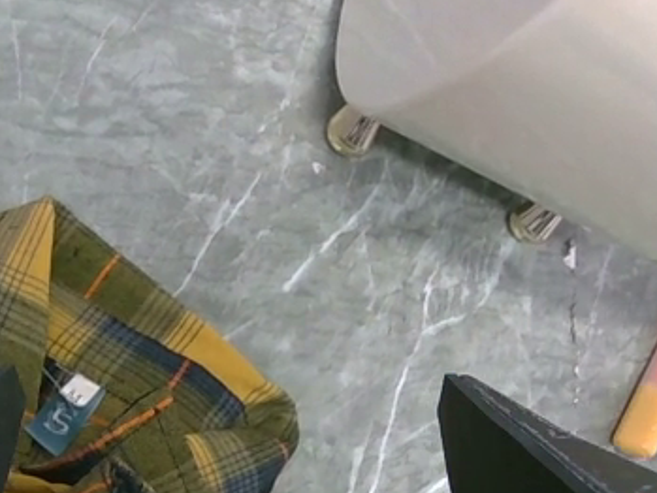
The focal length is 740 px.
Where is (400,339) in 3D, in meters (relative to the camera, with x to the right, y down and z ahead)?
(0.036, 0.048, 0.381)

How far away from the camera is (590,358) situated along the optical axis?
1.477ft

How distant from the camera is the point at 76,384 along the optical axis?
266 millimetres

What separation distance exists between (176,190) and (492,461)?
0.793 feet

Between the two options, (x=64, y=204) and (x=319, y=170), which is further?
(x=319, y=170)

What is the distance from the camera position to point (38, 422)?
0.243m

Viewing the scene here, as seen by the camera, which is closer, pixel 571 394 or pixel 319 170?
pixel 319 170

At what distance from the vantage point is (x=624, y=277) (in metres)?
0.479

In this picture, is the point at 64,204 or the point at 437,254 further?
the point at 437,254

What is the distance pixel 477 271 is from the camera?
41.7cm

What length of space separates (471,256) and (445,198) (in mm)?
35

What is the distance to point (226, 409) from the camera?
29.3 cm

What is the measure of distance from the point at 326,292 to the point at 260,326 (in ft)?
0.133

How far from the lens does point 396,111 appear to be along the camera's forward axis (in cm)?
29.9

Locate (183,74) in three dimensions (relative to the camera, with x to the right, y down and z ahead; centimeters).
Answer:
(-6.9, -8.1, 34.8)

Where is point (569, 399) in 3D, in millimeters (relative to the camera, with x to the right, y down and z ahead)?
(138, 89, 434)

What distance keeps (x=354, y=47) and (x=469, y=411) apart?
0.251 m

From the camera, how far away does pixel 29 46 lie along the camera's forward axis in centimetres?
31.2

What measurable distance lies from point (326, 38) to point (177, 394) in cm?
21.0

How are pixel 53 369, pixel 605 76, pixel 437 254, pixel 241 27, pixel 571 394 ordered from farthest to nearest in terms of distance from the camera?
pixel 571 394
pixel 437 254
pixel 241 27
pixel 53 369
pixel 605 76

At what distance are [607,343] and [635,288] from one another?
1.83 inches

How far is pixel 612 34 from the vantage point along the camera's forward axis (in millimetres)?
229

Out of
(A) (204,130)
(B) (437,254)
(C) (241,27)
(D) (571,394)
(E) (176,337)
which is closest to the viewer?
(E) (176,337)
